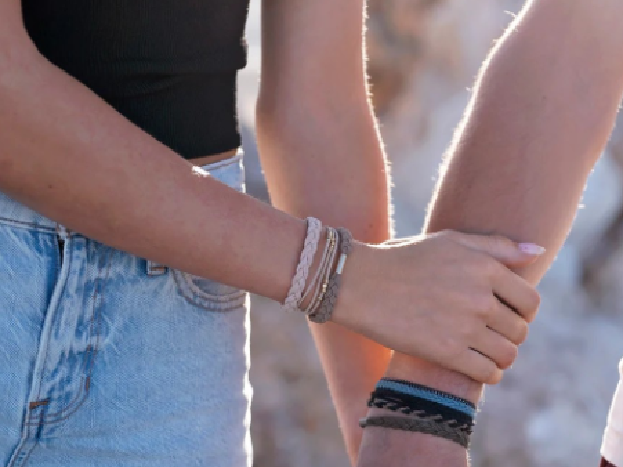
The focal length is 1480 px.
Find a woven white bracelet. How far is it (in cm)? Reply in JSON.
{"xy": [304, 264], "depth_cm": 81.2}
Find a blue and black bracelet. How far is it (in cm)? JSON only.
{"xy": [422, 411], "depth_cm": 87.9}
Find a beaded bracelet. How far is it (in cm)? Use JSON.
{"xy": [333, 282], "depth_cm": 82.7}
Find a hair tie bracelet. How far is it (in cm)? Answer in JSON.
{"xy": [419, 427], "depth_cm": 87.7}
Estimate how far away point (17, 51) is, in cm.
74.4
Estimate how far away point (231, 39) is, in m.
0.874
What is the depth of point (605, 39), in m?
0.901
